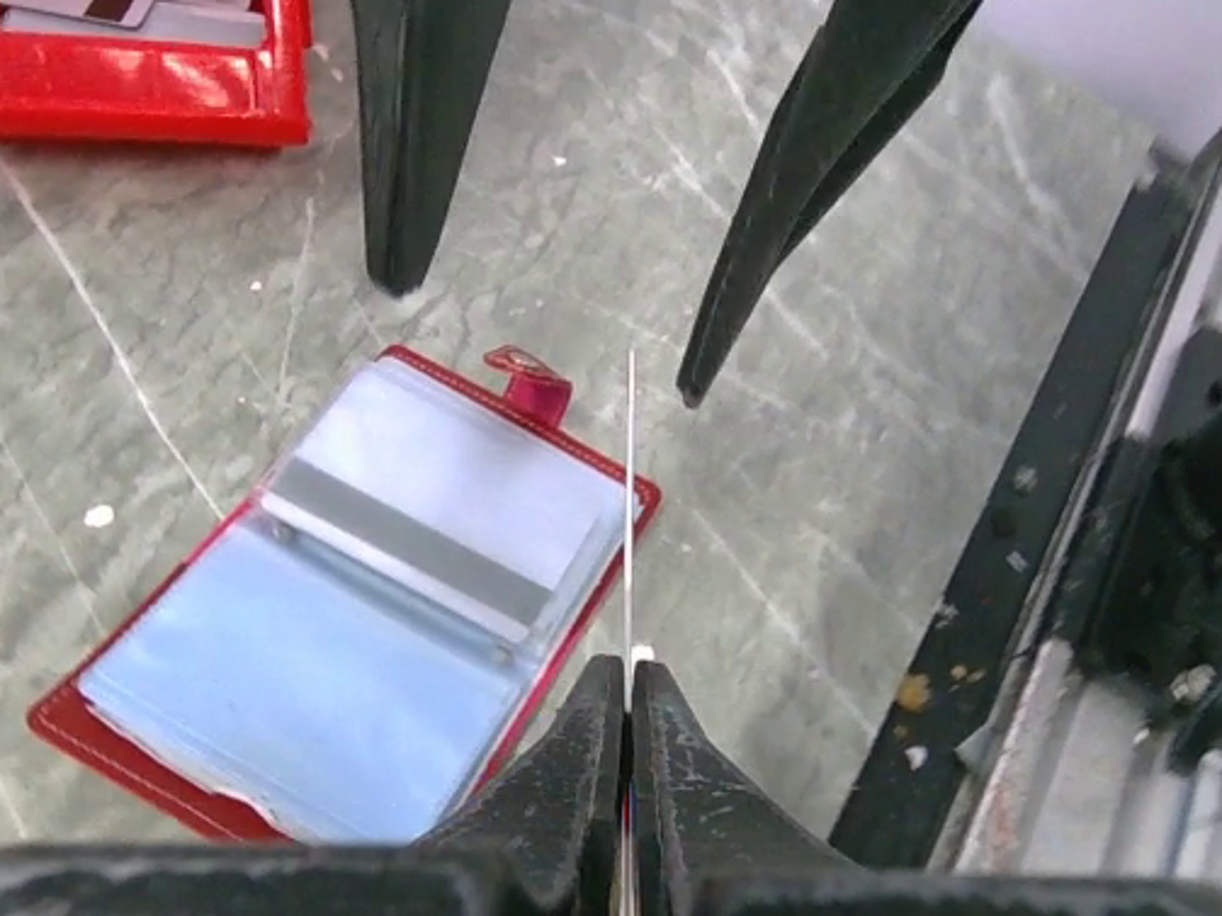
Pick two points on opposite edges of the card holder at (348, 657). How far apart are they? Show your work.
Real span ≈ 15.2 cm
Edge pixels: (184, 821), (558, 432)
Apparent span = √((558 - 184)² + (821 - 432)²) = 540 px
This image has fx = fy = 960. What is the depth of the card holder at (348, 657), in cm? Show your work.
Distance = focal length × real span / apparent span = 960 × 15.2 / 540 = 27.0 cm
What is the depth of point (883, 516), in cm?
32.9
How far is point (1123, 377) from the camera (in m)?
0.403
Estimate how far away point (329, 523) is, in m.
0.269
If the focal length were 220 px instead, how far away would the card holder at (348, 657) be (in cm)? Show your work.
Distance = focal length × real span / apparent span = 220 × 15.2 / 540 = 6.2 cm
